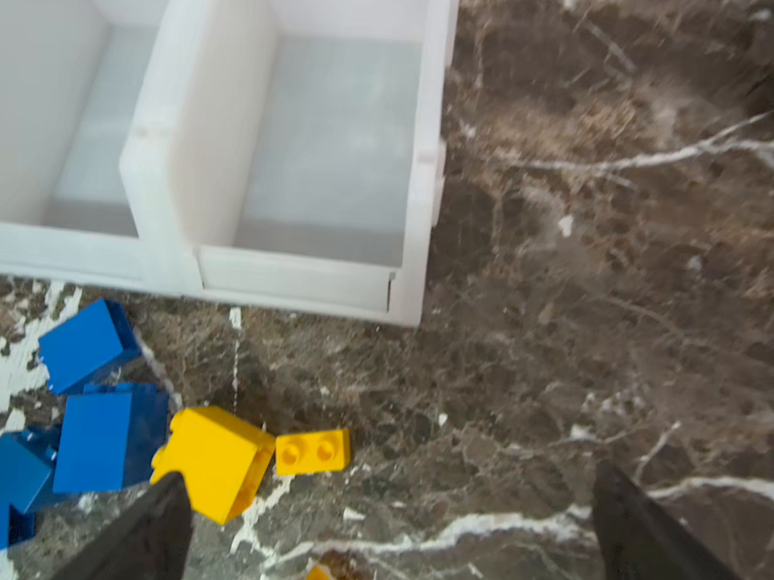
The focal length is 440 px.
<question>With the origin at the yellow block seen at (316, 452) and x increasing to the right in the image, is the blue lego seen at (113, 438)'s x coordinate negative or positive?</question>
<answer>negative</answer>
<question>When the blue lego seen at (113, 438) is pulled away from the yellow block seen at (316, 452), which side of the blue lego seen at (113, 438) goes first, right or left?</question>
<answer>left</answer>
